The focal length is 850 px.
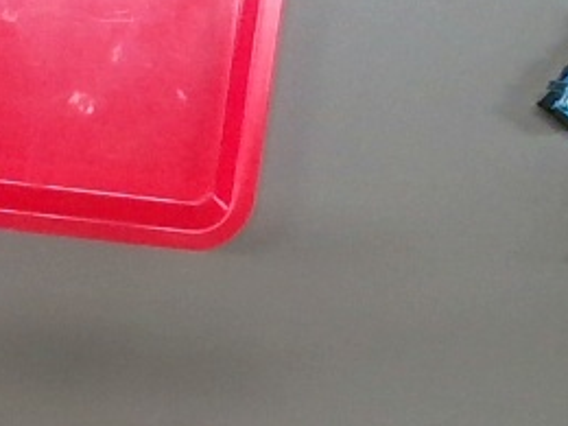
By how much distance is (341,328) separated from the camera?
595 mm

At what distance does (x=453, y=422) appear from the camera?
624 millimetres

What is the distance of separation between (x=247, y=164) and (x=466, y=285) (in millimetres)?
180

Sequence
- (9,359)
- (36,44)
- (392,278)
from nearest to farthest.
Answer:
(36,44) → (9,359) → (392,278)

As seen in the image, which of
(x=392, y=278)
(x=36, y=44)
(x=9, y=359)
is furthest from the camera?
(x=392, y=278)

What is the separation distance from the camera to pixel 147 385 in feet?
1.90

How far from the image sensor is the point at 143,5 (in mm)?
528

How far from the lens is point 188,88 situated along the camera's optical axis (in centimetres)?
54.4

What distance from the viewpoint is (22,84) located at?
0.52 meters

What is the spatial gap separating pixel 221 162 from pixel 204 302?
0.318 ft

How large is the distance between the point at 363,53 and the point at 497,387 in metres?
0.25

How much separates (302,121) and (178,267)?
0.13 m

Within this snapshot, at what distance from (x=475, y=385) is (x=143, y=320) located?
0.779 feet

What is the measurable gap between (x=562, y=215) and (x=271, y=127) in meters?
0.21

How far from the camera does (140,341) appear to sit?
1.876 feet

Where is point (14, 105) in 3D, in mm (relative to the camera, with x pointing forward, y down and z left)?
(525, -69, 173)

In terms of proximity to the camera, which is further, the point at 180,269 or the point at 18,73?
the point at 180,269

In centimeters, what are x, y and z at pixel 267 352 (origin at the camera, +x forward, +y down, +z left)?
(58.9, 9.6, 1.3)

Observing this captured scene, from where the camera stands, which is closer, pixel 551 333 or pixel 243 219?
pixel 243 219

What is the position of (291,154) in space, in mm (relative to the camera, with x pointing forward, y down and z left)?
(564, -38, -3)

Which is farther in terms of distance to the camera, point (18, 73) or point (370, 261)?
point (370, 261)

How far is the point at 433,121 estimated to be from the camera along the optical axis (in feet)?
1.89

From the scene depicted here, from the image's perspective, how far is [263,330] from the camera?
0.59 m
